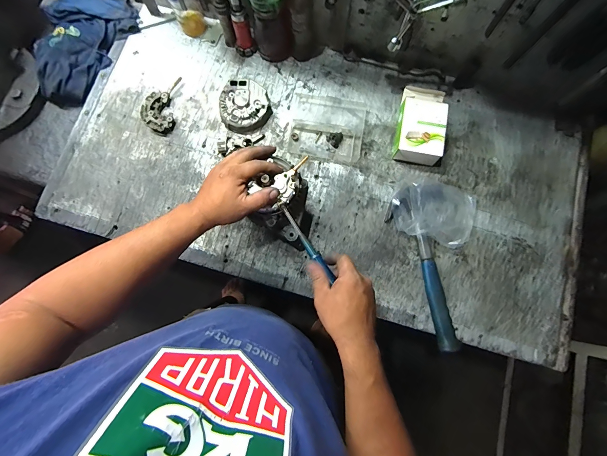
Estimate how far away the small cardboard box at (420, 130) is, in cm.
66.4
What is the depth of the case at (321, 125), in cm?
68.8
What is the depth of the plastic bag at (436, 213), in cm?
62.8
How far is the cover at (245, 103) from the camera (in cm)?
68.5
